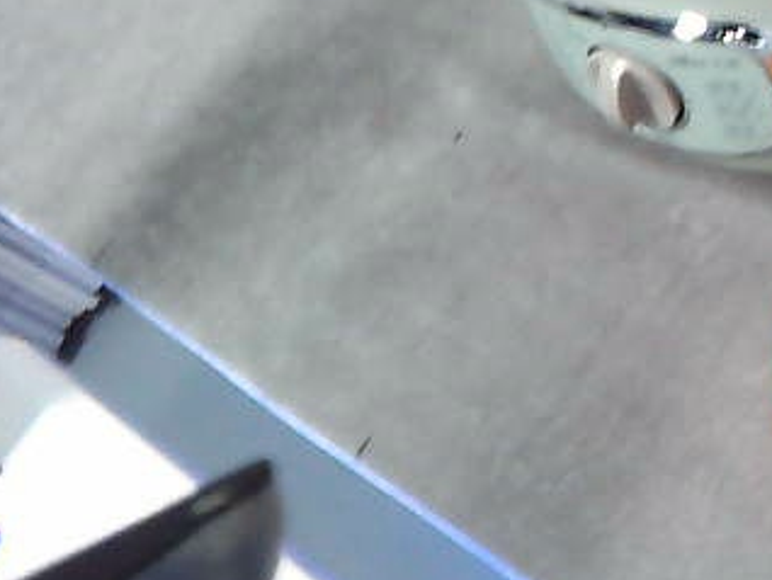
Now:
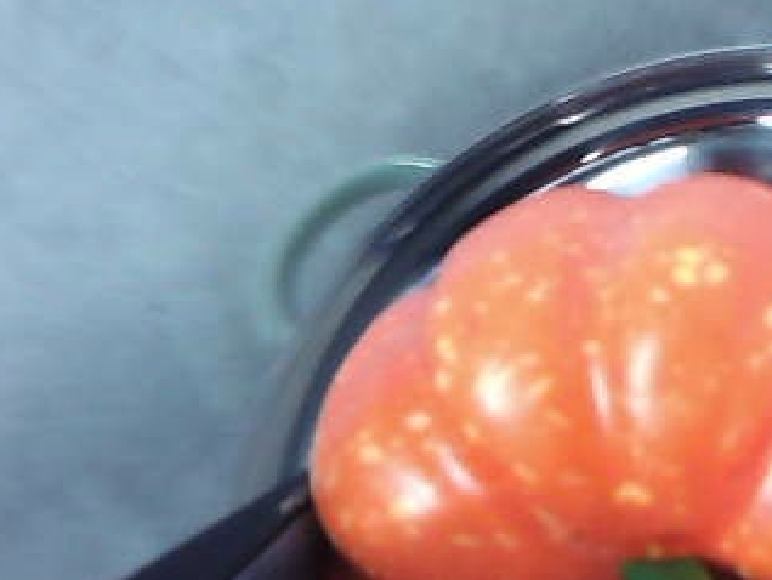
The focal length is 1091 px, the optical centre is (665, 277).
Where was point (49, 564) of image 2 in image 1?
[336, 75]
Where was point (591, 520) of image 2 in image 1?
moved
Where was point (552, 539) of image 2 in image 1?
moved
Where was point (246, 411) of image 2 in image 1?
out of view
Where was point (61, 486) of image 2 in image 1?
[334, 33]
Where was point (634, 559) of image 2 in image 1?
moved
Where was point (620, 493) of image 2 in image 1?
moved
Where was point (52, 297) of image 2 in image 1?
out of view
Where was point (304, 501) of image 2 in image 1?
on the gripper
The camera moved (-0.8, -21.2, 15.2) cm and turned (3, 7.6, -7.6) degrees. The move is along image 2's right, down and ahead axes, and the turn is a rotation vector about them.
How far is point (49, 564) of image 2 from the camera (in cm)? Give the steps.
In image 1: (336, 75)
Lens distortion: small
With the camera's turn undone = (336, 75) rotated by (-3, -7.6, 7.6) degrees = (203, 72)
Shift in y = 72 - 564 = -492 px
Pixels from centre = 72 - 277 = -205 px
Depth = (focal length × move down - pixels from centre × move ahead) / shift = (1091 × (-21.2) - (-205) × 15.2) / (-492) = (-23129.2 - (-3116)) / (-492) = -20013.2 / (-492) = 40.7 cm
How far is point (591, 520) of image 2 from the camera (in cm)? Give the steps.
In image 1: it moved, so can't triangulate
Depth ≈ 9.2 cm
